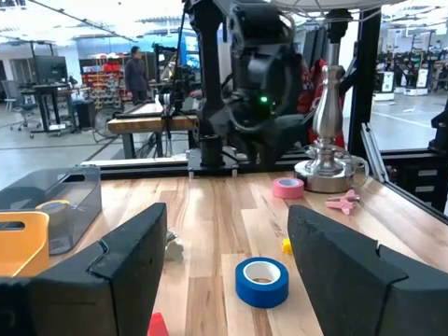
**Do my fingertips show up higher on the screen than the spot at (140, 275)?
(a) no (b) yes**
(b) yes

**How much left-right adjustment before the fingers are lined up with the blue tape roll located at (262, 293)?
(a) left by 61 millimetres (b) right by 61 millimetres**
(b) right by 61 millimetres

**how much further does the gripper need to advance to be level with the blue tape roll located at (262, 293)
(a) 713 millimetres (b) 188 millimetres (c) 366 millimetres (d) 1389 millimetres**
(b) 188 millimetres

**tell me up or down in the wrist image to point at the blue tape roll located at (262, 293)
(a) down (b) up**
(a) down

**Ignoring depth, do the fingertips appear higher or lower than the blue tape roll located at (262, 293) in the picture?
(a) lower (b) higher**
(b) higher

